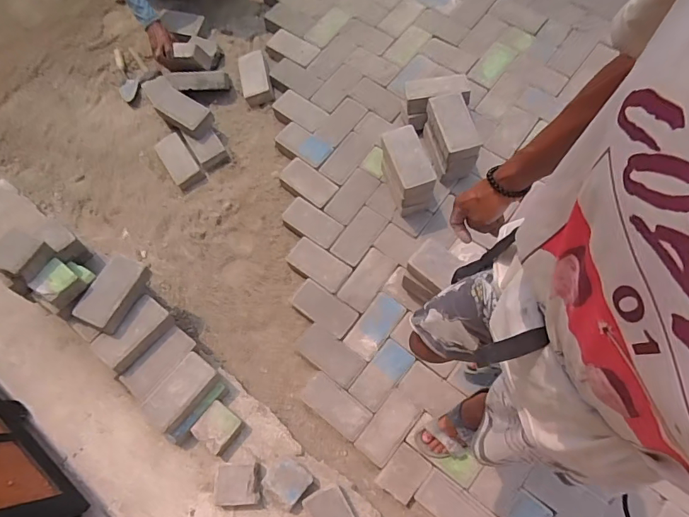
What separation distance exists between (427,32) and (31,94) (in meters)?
1.53

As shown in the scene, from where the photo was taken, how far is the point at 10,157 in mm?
1582

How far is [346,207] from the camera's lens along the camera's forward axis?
1436 mm

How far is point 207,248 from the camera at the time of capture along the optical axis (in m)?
1.49

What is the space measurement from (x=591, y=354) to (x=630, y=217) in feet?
0.42

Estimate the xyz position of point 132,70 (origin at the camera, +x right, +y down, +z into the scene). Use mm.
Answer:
(-827, -727, 1720)

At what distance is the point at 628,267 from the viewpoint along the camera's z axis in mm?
256

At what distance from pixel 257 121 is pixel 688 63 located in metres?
1.54

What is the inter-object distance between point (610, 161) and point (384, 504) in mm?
1160

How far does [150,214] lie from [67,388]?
60.9cm

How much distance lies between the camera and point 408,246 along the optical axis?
4.511 feet

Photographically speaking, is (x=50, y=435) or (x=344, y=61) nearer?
(x=50, y=435)

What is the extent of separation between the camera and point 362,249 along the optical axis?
4.548 ft

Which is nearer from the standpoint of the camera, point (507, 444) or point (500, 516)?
point (507, 444)

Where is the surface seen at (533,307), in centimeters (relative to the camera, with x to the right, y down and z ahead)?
(21.3, 5.7, 49.8)

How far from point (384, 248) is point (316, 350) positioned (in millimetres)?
379

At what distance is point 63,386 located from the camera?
1231mm

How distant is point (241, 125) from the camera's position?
1.61 meters

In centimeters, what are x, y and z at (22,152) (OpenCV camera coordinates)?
(-119.3, -39.1, 160.7)

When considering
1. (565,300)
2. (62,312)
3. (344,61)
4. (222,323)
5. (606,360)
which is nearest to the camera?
(606,360)

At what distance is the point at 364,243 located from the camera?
4.572 ft

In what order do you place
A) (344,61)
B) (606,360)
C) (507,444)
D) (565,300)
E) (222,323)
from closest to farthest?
(606,360) → (565,300) → (507,444) → (222,323) → (344,61)
